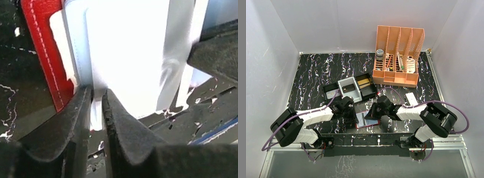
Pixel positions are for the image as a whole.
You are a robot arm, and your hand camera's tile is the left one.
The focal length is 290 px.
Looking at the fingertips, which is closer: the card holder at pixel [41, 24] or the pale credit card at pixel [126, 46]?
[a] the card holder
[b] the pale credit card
[b]
